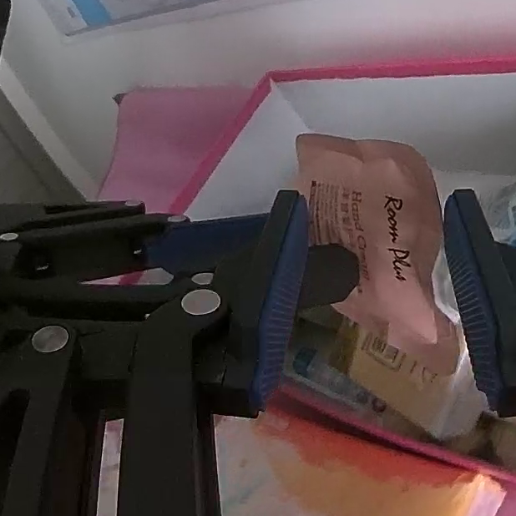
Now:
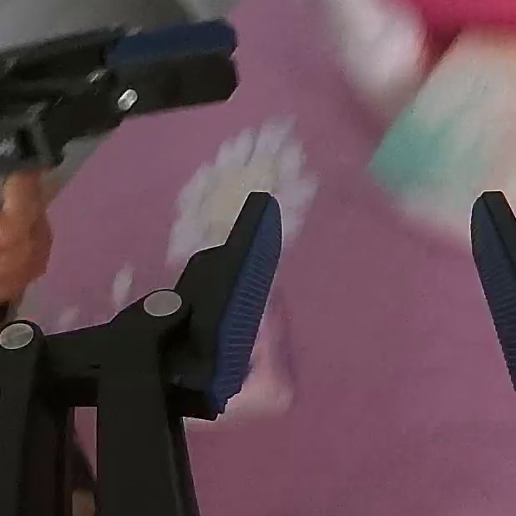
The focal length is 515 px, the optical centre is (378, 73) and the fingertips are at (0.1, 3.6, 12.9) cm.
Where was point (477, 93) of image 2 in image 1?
[248, 477]
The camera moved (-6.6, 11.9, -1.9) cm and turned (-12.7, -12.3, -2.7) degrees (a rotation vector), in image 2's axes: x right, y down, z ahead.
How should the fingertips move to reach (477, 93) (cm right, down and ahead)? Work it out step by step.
In image 1: (248, 477)
Lens distortion: too large to triangulate
Depth by eye ≈ 21.3 cm
Right of the camera = (x - centre x) · depth / focal length = (477 - 378) · 21.3 / 515 = 4.1 cm
Down from the camera = (y - centre y) · depth / focal length = (93 - 73) · 21.3 / 515 = 0.8 cm
Offset = (right, down, depth) - fingertips = (4.1, 0.8, 21.3) - (0.1, 3.6, 12.9) = (4.0, -2.8, 8.4) cm
Between the fingers? no
